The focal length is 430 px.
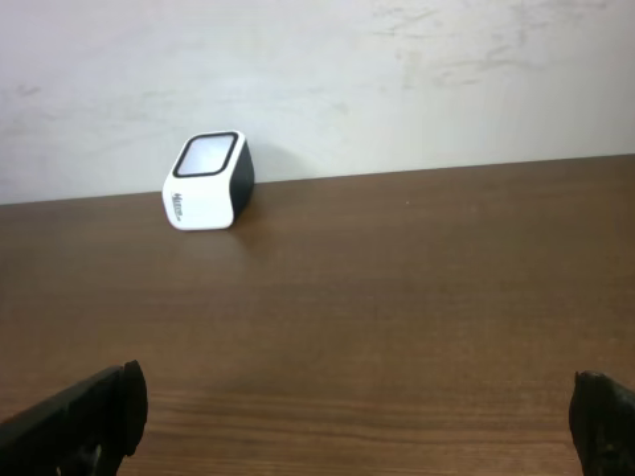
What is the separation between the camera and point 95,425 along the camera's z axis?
84mm

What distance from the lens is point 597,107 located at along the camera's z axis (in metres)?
0.522

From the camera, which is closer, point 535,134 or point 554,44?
point 554,44

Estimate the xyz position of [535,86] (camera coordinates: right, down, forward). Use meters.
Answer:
(0.277, -0.193, 0.523)

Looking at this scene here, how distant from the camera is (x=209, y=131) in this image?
2.087 ft

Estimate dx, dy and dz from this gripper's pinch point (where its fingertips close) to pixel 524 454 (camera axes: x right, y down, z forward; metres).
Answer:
(0.111, 0.089, 0.141)

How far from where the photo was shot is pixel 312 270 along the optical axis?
1.422 ft

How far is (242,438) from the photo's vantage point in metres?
0.282

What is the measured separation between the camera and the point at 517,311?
0.332 m

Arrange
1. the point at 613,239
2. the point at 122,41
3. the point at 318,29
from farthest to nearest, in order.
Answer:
the point at 122,41
the point at 318,29
the point at 613,239

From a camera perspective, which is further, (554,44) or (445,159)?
(445,159)

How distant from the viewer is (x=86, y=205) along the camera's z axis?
0.704 meters

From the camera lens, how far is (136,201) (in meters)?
0.679

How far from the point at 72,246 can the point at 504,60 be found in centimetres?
60.3

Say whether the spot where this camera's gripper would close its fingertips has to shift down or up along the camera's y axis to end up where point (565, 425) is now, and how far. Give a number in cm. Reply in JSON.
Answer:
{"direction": "down", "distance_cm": 7.7}

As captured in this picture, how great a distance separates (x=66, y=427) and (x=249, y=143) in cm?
58.7

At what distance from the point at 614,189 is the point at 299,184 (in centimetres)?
40.2

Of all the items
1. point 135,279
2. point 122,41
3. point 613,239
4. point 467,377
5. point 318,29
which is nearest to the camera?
point 467,377

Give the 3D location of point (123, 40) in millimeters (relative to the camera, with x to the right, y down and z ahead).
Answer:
(-259, -266, 591)

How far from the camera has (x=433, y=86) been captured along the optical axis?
547 millimetres

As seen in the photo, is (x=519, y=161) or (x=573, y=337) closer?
(x=573, y=337)

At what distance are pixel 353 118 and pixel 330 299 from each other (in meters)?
0.300

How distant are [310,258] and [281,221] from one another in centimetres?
10.2

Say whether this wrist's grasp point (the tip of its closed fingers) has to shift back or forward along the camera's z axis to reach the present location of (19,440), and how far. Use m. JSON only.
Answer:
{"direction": "back", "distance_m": 0.028}

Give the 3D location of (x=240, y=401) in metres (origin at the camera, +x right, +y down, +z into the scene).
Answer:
(-0.054, 0.116, 0.309)

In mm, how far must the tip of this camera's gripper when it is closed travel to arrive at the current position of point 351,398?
212

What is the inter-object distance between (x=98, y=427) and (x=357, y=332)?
275mm
